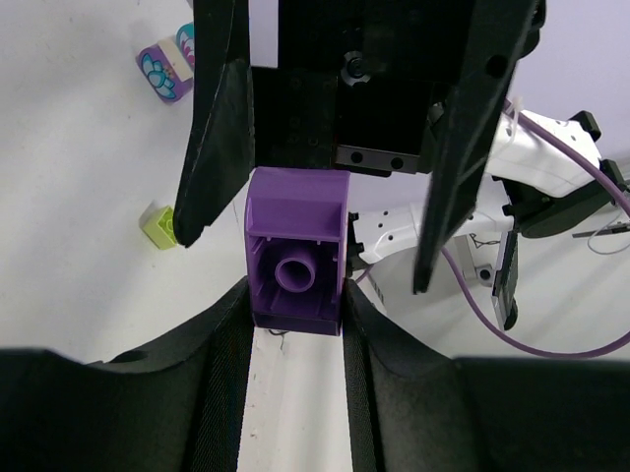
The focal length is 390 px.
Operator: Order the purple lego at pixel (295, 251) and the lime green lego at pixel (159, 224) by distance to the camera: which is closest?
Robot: The purple lego.
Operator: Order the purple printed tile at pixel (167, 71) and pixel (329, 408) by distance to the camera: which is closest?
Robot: The purple printed tile at pixel (167, 71).
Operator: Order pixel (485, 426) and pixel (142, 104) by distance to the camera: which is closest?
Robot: Pixel (485, 426).
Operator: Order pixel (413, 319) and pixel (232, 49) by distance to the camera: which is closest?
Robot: Pixel (232, 49).
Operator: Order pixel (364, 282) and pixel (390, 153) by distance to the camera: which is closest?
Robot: Pixel (390, 153).
